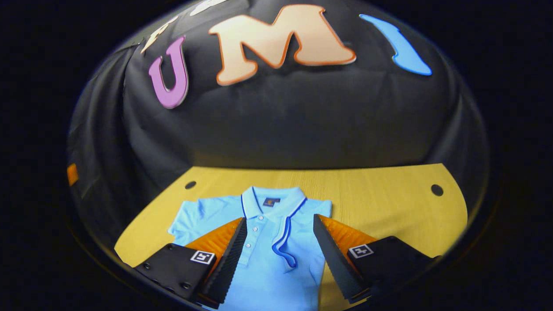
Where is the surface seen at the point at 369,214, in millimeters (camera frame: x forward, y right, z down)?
(222, 193, 137)

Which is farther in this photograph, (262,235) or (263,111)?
(263,111)

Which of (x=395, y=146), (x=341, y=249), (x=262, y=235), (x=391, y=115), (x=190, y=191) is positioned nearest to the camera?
(x=341, y=249)

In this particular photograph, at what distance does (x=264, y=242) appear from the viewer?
221 mm

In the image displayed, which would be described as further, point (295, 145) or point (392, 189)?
point (295, 145)

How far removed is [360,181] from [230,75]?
0.475 meters

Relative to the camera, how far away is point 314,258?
175mm

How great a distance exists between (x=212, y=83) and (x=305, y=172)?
1.373ft

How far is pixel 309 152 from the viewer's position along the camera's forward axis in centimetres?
39.5

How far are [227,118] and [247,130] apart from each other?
76mm

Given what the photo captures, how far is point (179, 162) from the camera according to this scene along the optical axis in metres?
0.541

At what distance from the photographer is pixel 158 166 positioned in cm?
53.1

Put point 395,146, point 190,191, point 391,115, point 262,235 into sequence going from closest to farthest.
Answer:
point 262,235, point 391,115, point 395,146, point 190,191

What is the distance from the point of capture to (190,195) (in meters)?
0.402

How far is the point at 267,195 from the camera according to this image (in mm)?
364

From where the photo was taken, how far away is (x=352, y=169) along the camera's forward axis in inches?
14.93

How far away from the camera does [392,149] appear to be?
315mm

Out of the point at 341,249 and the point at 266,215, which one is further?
the point at 266,215

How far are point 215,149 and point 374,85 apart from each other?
0.555 metres

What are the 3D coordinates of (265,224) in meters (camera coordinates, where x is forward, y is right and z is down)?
(0.271, -0.024, 0.170)

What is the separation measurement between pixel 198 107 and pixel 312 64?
0.374 m

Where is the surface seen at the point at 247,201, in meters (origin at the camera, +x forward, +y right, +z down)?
(0.345, -0.077, 0.135)

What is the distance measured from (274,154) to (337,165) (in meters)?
0.194
